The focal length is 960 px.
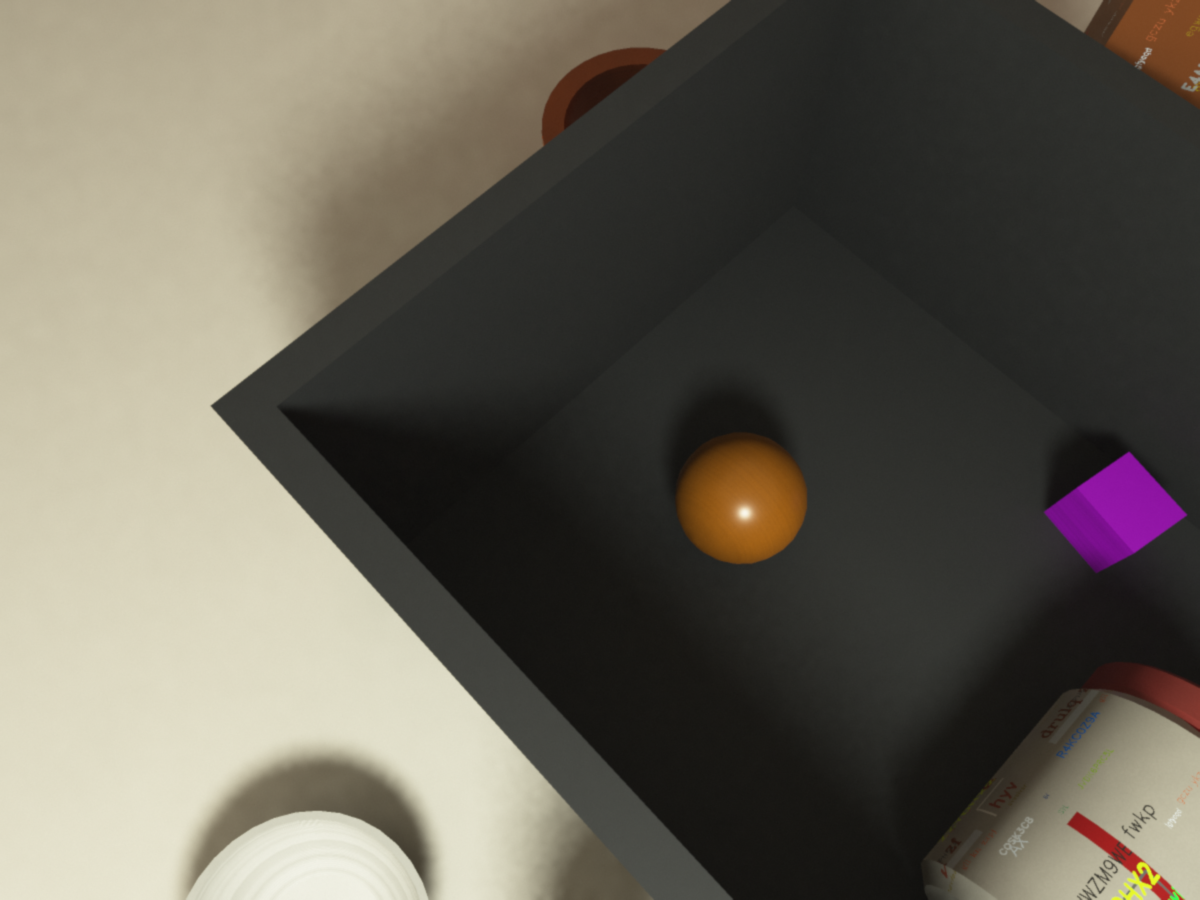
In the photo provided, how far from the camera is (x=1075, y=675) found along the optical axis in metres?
0.417

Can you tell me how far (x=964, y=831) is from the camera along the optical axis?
1.129ft

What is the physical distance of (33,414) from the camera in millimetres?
470

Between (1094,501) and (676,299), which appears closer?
(1094,501)

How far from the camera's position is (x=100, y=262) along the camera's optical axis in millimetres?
501

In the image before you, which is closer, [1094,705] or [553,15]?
[1094,705]

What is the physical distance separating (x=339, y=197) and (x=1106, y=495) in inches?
15.78

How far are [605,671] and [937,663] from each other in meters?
0.144

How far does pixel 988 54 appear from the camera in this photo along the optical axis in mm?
352

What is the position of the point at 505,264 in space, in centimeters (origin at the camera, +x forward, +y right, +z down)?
(32.5, -3.2, -6.2)

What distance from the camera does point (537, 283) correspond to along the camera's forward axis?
0.352 m

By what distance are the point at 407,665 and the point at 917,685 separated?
0.222m

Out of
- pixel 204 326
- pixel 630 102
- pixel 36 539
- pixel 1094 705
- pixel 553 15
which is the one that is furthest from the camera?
pixel 553 15

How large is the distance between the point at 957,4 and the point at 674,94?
11.2cm

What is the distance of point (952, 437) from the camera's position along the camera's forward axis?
1.504ft

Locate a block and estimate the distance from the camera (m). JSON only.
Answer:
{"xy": [1115, 513], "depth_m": 0.409}

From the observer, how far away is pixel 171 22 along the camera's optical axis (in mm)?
561

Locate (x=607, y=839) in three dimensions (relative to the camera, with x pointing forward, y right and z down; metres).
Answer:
(0.240, 0.002, 0.097)
